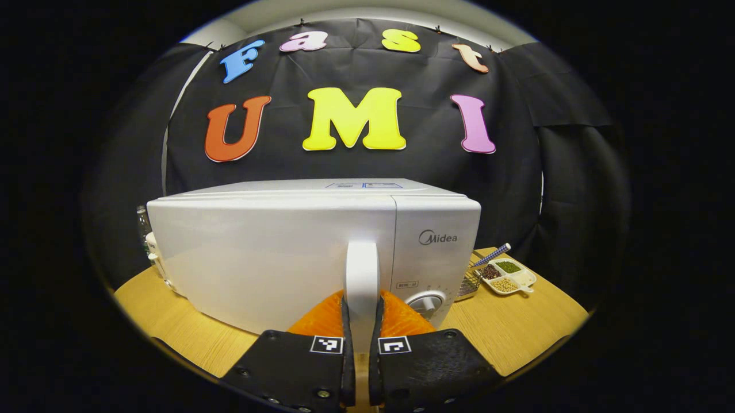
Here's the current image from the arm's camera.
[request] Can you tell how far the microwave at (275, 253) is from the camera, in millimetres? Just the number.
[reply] 125
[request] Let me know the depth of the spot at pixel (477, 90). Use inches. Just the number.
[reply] 20.6
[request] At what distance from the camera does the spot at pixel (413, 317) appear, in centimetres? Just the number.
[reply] 9.1
